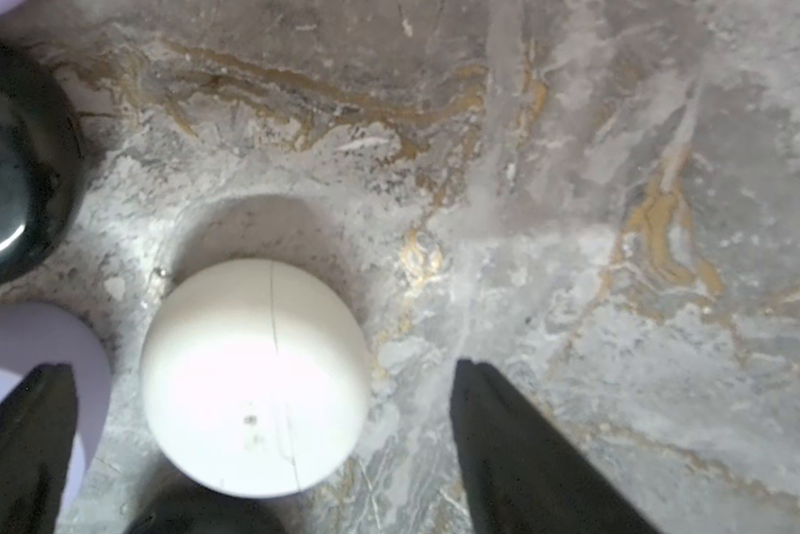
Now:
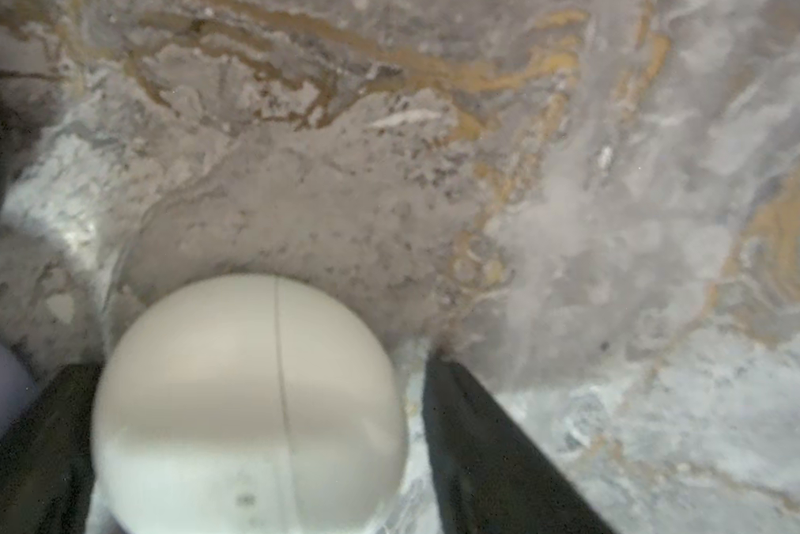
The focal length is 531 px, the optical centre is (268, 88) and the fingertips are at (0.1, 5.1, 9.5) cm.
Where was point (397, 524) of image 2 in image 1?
[376, 476]
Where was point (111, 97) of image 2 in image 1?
[156, 129]
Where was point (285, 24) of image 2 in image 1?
[276, 78]
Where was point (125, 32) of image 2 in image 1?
[166, 84]
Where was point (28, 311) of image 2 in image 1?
[90, 290]
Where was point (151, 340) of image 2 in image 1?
[180, 308]
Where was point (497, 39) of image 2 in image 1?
[424, 87]
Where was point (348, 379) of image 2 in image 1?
[329, 341]
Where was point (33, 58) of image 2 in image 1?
[103, 103]
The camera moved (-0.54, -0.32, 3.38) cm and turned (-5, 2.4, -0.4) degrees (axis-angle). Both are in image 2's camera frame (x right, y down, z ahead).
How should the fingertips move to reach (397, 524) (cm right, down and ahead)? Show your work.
Match in image 1: (376, 476)
Lens distortion: small
Corrected for the turn = (376, 476) rotated by (5, -2.4, 0.4) degrees = (345, 407)
Disparity in y = 407 - 524 = -117 px
Pixels from centre = 407 - 88 = 319 px
Depth = (focal length · move down - pixels from centre · move ahead) / disparity = (531 · (-0.32) - 319 · 3.38) / (-117) = (-169.92 - 1078.22) / (-117) = -1248.14 / (-117) = 10.7 cm
Right of the camera ≈ 2.6 cm
Down from the camera ≈ 8.2 cm
Offset = (right, down, depth) - fingertips = (2.6, 8.2, 10.7) - (0.1, 5.1, 9.5) = (2.5, 3.1, 1.2) cm
Between the fingers? no
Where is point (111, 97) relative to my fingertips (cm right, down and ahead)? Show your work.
Match in image 1: (156, 129)
Lens distortion: small
Corrected for the turn = (156, 129) rotated by (5, -2.4, 0.4) degrees = (133, 82)
Disparity in x = 133 - 111 = 22 px
Pixels from centre = 133 - 268 = -135 px
Depth = (focal length · move right - pixels from centre · move ahead) / disparity = (531 · (-0.54) - (-135) · 3.38) / 22 = (-286.74 - (-456.3)) / 22 = 169.56 / 22 = 7.7 cm
Right of the camera = (x - centre x) · depth / focal length = (111 - 268) · 7.7 / 531 = -2.3 cm
Down from the camera = (y - centre y) · depth / focal length = (97 - 88) · 7.7 / 531 = 0.1 cm
Offset = (right, down, depth) - fingertips = (-2.3, 0.1, 7.7) - (0.1, 5.1, 9.5) = (-2.4, -5.0, -1.8) cm
Between the fingers? no
